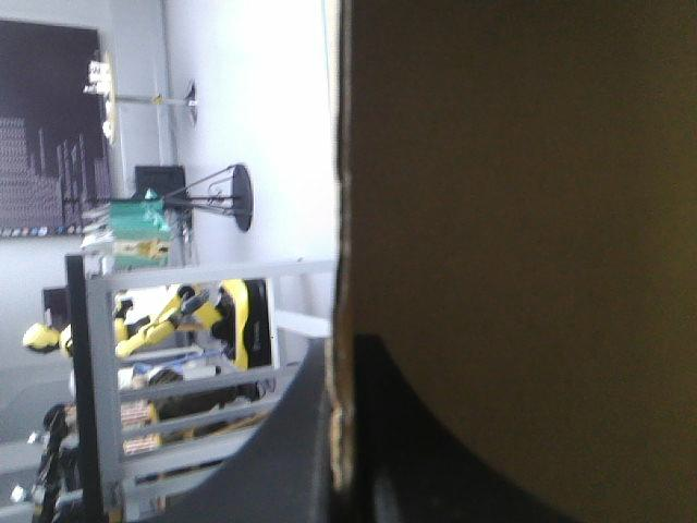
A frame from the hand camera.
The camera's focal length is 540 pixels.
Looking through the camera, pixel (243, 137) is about 3.091 m away.
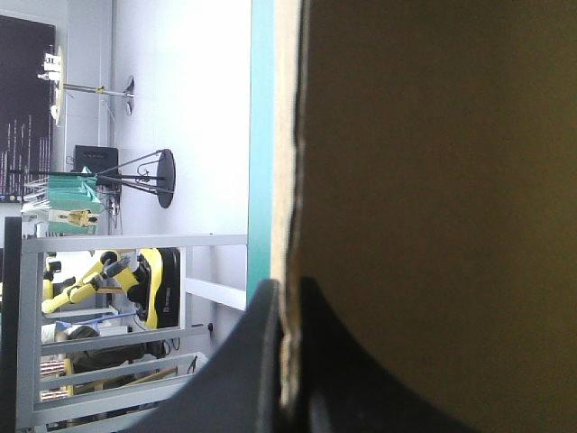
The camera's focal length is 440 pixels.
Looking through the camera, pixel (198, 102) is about 2.682 m away.
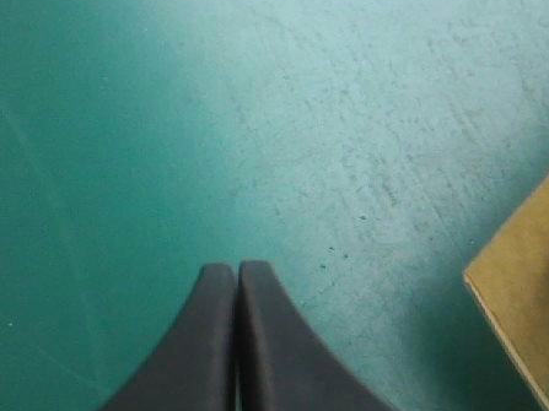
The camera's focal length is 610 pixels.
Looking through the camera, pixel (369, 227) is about 0.416 m away.
